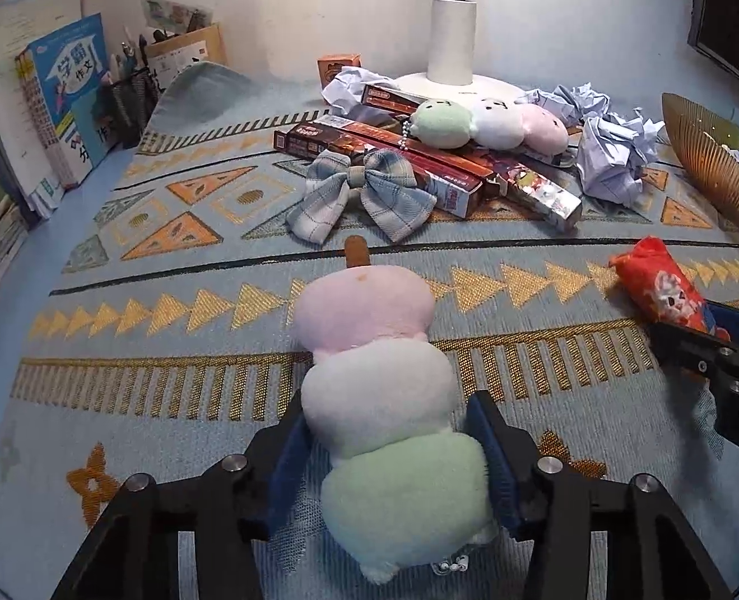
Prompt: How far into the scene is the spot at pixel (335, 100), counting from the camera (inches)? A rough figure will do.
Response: 10 in.

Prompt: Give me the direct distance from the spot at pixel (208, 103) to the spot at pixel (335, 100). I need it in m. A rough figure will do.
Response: Roughly 0.18 m in a straight line.

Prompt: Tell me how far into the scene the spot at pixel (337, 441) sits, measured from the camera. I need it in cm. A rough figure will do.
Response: Roughly 10 cm.

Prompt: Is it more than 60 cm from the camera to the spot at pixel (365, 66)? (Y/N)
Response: N

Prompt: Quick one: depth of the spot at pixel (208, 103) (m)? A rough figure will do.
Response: Somewhere near 0.32 m.

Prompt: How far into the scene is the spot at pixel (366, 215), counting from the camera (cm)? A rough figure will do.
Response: 20 cm from the camera.

